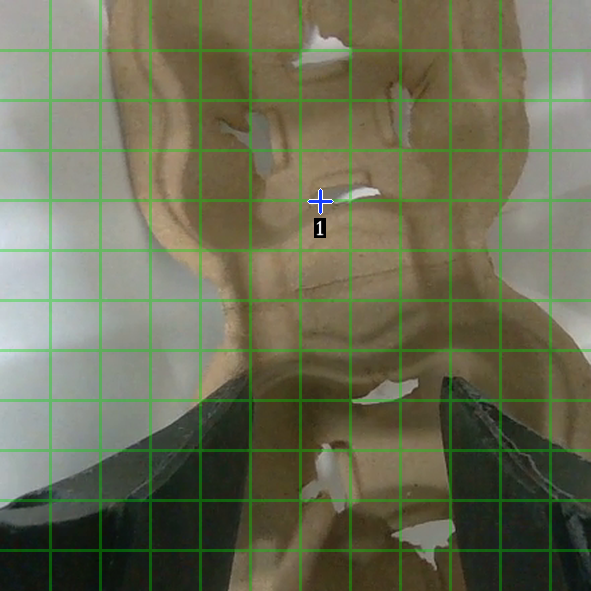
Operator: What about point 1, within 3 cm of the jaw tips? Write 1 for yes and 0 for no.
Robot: 0
